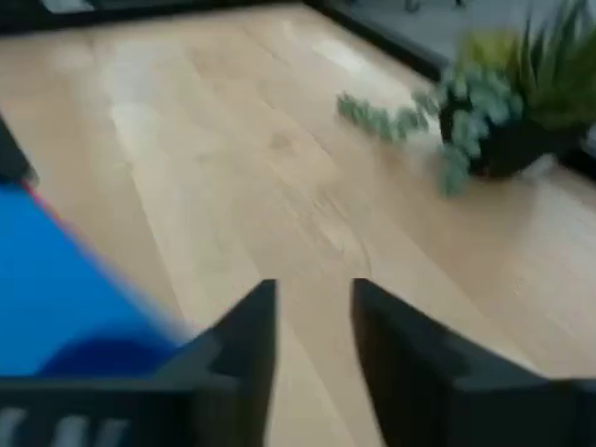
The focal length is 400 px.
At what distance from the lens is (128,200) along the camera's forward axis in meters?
0.248

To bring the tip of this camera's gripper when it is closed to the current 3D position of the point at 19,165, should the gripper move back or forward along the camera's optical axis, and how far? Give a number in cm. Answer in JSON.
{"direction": "forward", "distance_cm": 2.2}

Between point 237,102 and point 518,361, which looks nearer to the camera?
point 518,361

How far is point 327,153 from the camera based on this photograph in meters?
0.300

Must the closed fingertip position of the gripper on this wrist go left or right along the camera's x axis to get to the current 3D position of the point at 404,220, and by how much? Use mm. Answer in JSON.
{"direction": "right", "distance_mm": 62}

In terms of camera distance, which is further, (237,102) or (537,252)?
(237,102)

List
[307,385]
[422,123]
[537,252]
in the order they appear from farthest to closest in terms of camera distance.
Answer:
1. [422,123]
2. [537,252]
3. [307,385]

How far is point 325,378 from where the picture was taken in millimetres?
177

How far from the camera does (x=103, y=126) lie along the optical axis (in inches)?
12.04

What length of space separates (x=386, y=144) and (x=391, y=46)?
17.9 cm

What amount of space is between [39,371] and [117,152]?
0.753 feet

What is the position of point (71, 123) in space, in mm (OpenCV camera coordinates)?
(-180, -79, 306)

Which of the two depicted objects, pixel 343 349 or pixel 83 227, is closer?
pixel 343 349

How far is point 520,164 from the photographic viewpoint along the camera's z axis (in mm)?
265

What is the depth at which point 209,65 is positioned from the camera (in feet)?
1.295

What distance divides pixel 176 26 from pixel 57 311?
1.496 feet

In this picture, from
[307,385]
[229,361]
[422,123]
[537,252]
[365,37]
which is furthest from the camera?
[365,37]

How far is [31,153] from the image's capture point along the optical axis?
0.903ft

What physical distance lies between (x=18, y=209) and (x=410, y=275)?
184 millimetres

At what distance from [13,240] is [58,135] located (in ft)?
0.733

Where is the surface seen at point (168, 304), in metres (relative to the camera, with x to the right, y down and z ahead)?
(-0.065, 0.041, 0.197)

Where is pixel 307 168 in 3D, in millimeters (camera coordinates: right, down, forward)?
(6, -39, 285)

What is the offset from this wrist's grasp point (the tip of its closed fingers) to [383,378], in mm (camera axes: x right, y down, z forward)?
(13, 12, -28)

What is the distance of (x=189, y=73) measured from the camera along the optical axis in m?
0.379

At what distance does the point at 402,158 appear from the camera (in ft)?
0.992

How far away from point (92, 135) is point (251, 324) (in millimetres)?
279

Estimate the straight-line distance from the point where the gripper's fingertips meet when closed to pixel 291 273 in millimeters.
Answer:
108
